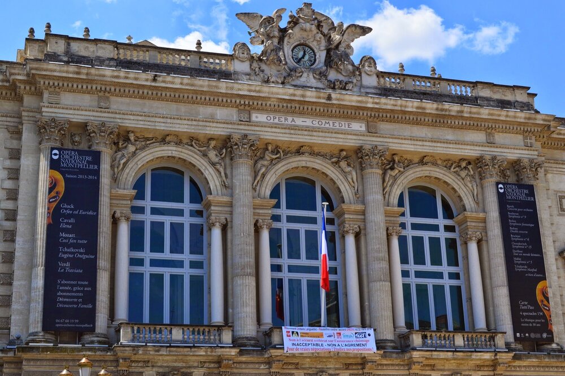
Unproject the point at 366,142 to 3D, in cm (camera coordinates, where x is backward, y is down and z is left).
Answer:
(-3028, -160, -295)

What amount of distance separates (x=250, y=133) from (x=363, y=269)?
19.6 ft

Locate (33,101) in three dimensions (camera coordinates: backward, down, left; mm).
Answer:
(-27531, -2743, 7897)

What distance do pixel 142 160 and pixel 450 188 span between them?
11201 millimetres

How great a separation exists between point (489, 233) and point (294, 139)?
7740mm

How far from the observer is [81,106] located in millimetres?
27422

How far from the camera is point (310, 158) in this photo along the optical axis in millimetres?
30078

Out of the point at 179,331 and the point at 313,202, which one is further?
the point at 313,202

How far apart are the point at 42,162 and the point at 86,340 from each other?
565cm

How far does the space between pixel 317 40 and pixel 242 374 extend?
39.8 ft

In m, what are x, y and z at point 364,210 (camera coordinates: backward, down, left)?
(-29.78, 0.78, -2.80)

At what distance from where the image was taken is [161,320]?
89.8ft

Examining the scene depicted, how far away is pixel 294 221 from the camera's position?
1180 inches

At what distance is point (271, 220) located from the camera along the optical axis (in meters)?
29.1

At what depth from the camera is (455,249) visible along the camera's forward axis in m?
31.5

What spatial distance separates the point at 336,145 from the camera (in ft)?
98.2

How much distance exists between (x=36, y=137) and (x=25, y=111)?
0.91 meters

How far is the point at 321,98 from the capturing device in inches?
1172

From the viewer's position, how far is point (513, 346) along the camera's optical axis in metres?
29.2
